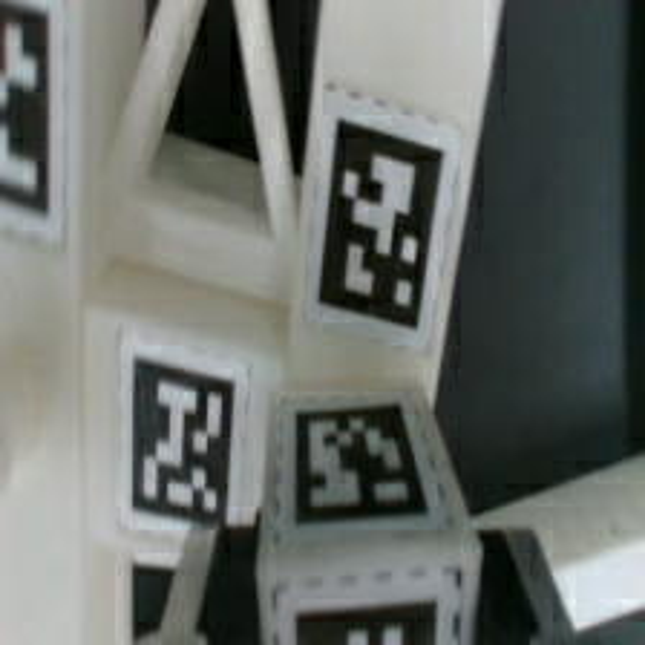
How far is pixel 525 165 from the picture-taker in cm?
18.1

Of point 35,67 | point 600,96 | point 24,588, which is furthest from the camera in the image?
point 600,96

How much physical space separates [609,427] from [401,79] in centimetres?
17.7

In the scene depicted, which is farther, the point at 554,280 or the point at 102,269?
the point at 554,280

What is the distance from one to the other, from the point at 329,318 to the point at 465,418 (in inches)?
5.25

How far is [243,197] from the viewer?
4.08 inches

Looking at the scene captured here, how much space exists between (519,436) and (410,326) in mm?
140

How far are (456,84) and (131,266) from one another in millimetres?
66

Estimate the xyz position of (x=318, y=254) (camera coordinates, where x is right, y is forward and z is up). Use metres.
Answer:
(-0.002, 0.085, 0.007)

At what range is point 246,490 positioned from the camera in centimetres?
9.6

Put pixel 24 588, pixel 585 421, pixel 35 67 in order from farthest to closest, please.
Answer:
pixel 585 421 > pixel 24 588 > pixel 35 67

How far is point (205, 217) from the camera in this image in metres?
0.093

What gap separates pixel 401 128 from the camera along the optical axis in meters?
0.081

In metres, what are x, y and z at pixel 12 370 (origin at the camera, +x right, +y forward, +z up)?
(-0.060, 0.087, -0.006)

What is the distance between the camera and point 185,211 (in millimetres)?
93

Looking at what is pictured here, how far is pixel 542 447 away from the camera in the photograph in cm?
20.7

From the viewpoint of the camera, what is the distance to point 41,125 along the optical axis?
80 mm

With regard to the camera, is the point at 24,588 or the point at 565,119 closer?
the point at 24,588

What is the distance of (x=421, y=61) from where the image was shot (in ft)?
0.258

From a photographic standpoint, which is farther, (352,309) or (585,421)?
(585,421)

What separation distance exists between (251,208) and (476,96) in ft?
0.153

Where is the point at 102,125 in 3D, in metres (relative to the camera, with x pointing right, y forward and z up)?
(-0.043, 0.088, 0.021)
